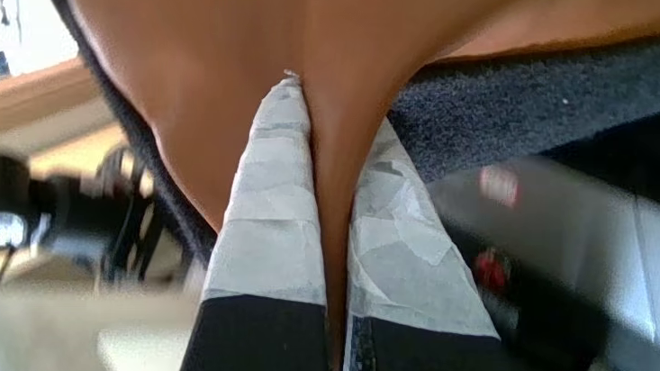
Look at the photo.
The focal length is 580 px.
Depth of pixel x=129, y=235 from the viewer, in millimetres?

519mm.

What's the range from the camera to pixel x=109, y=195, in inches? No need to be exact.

The depth is 20in.

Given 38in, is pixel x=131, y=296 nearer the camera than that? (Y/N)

Y

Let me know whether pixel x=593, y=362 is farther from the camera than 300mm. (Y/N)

Y

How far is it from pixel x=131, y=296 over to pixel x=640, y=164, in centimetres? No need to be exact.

roughly 42cm

